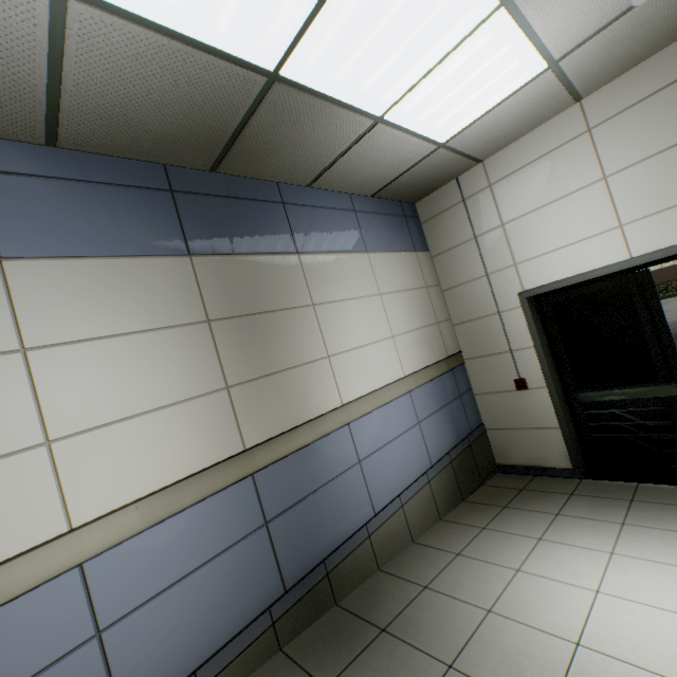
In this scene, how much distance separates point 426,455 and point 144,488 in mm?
2783

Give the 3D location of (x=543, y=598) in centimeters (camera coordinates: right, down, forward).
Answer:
(136, 172, 225)

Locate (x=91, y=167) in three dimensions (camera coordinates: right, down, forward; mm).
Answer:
(-1585, -1096, 2172)

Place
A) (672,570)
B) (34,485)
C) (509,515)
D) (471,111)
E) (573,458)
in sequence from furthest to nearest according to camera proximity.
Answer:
(573,458)
(509,515)
(471,111)
(672,570)
(34,485)

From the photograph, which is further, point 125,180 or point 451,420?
point 451,420

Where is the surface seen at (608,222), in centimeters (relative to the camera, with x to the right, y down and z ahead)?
(268, -115, 335)

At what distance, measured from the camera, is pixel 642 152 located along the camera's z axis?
3098mm

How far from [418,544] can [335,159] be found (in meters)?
3.68

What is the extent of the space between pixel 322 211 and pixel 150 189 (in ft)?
5.34

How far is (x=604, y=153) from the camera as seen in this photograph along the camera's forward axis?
3.28 metres

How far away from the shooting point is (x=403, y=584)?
268 centimetres

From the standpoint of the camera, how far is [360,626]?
232cm

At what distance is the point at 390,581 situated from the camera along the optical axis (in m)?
2.75

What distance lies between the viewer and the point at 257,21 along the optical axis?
167cm

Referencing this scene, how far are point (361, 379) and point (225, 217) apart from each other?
6.19ft

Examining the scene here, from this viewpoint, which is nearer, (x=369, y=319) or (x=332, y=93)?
(x=332, y=93)

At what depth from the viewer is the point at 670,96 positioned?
292 centimetres

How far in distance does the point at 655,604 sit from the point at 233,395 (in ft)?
9.63

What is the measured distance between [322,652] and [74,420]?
82.0 inches

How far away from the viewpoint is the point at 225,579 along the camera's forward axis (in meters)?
2.16

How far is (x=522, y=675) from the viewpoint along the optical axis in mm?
1757

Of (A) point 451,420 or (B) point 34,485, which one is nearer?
(B) point 34,485

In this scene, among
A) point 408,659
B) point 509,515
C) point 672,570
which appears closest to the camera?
point 408,659
